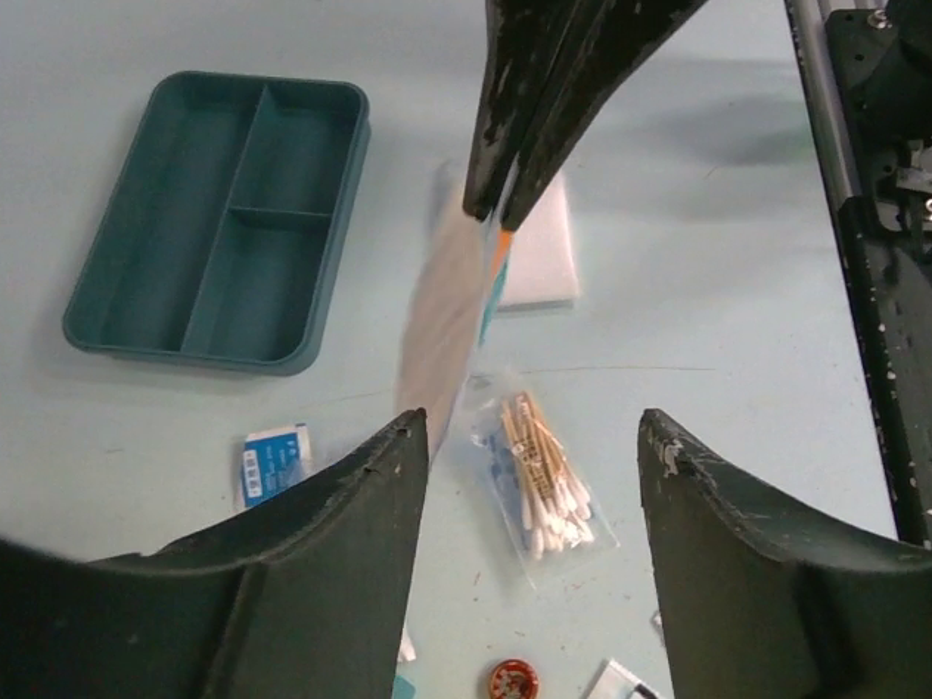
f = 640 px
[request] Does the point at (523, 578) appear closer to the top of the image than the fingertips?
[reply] no
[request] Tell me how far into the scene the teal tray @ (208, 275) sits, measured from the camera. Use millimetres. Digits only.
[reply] 400
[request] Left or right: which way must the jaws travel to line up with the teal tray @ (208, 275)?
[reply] left
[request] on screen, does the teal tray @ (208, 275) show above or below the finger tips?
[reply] above
